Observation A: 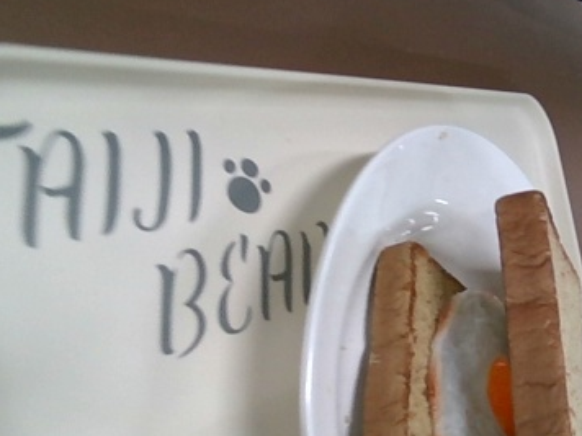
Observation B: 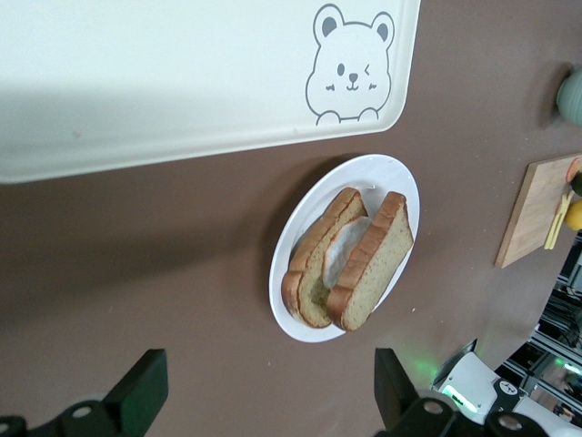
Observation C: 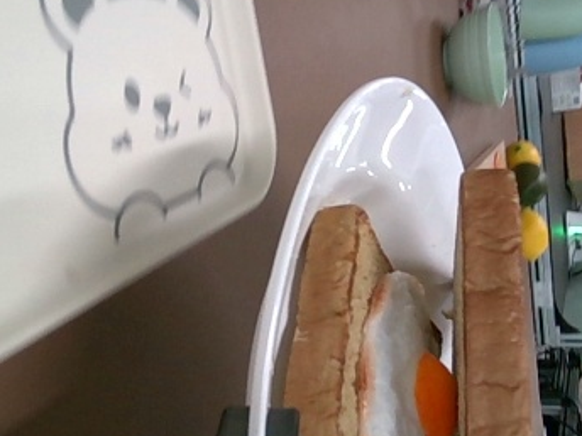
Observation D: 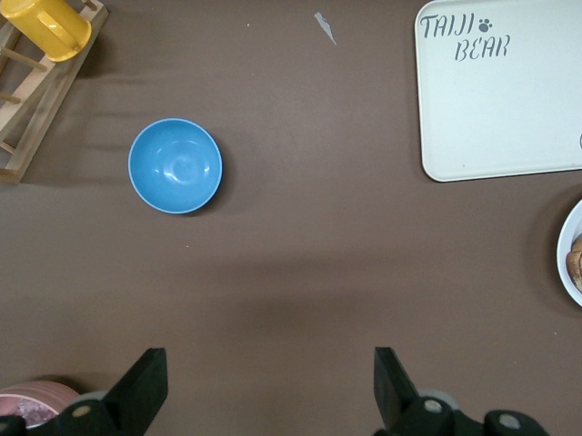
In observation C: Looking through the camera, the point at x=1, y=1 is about 0.194 m away.
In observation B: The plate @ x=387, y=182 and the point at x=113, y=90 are 0.281 m apart.
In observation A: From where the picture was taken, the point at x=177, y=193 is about 0.201 m away.
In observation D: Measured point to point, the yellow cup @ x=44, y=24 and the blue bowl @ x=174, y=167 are 0.227 m apart.
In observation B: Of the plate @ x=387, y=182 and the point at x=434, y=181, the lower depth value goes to the plate @ x=387, y=182.
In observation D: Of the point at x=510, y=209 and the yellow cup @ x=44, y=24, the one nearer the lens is the yellow cup @ x=44, y=24.
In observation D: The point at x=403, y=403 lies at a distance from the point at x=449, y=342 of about 0.529 m.
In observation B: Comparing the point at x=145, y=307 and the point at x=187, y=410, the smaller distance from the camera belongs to the point at x=145, y=307.
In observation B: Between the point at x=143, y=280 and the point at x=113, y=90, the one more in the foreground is the point at x=113, y=90.
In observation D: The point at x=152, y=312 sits 0.574 m from the camera.
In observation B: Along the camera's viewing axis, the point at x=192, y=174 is 0.276 m out.
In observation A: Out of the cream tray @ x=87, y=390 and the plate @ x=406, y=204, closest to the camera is the cream tray.
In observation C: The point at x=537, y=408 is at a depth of 0.194 m.
